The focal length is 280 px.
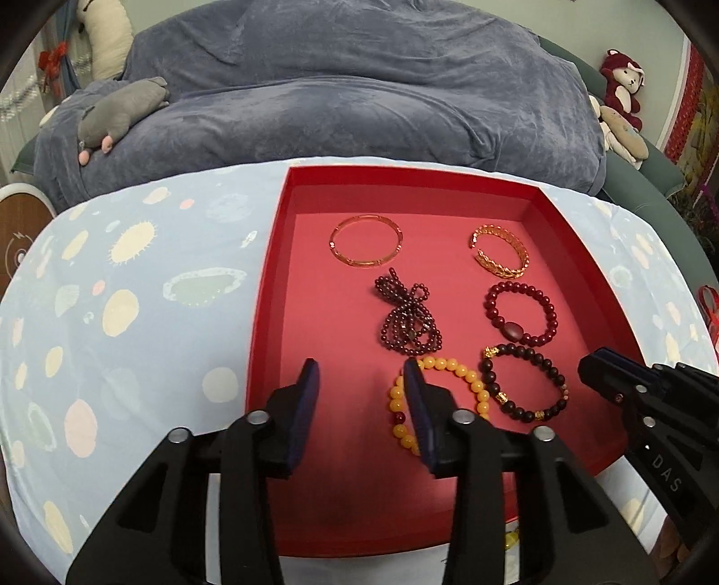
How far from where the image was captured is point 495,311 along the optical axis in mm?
181

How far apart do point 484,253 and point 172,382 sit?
262mm

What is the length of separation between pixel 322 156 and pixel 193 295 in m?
0.598

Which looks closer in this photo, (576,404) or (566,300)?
(576,404)

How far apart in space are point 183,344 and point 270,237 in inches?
3.78

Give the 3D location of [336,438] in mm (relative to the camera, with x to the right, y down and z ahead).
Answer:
(-13, 78, 133)

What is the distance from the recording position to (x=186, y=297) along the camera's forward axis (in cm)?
18.1

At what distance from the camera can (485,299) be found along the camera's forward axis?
0.195 m

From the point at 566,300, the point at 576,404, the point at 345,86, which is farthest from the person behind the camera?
the point at 345,86

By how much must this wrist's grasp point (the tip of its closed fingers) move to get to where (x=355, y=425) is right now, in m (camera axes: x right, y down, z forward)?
(-0.002, 0.037, 0.008)

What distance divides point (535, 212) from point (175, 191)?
0.409 meters

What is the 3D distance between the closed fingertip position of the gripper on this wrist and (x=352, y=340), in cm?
4.0

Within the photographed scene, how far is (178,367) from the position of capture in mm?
148

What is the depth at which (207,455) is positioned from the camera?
64mm

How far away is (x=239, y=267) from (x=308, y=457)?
0.146m

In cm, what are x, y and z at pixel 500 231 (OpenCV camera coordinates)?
(13.4, -5.9, 23.6)

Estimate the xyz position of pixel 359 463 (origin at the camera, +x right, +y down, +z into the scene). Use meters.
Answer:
(0.000, 0.090, 0.125)

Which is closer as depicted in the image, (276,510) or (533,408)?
(276,510)

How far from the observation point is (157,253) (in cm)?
20.6

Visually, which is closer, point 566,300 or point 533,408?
point 533,408

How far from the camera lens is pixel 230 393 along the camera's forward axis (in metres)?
0.143

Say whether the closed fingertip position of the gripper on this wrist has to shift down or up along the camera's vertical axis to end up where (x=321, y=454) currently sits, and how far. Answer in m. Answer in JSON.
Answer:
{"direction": "down", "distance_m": 0.051}

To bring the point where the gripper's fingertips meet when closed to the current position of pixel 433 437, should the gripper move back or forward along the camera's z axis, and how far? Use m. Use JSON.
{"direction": "back", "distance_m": 0.058}

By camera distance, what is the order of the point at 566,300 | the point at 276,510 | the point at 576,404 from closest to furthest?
the point at 276,510
the point at 576,404
the point at 566,300

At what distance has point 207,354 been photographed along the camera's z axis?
0.513 feet

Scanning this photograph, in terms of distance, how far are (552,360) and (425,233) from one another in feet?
0.493

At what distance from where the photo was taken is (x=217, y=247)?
21.3cm
